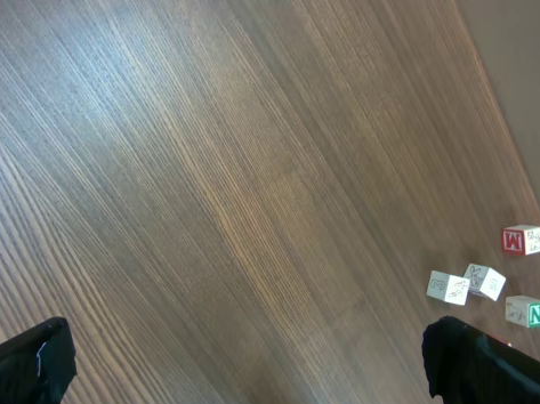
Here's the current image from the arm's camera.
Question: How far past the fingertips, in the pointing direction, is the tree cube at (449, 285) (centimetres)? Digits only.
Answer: 25.9

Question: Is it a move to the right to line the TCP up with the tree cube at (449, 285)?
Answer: Yes.

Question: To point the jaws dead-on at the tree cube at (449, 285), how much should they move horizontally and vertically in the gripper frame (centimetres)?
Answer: right by 21.4 / down by 18.7

